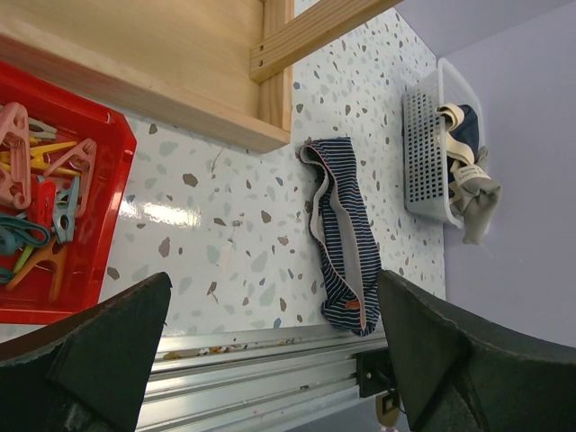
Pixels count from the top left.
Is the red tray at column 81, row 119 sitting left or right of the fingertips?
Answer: left
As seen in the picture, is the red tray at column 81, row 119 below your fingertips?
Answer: no
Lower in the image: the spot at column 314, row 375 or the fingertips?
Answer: the spot at column 314, row 375
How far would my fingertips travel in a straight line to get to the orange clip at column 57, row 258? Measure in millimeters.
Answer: 220
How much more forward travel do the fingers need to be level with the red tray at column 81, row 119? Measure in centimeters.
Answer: 17.0
